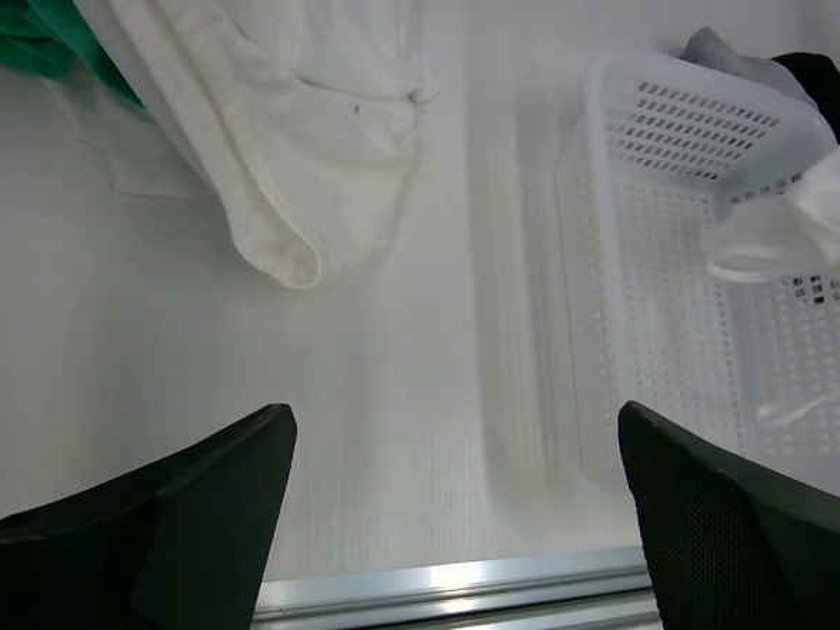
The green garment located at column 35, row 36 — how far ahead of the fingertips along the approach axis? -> 10.1 inches
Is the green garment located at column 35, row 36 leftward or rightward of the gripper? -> Left
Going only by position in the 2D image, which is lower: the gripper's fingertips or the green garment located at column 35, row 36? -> The gripper's fingertips
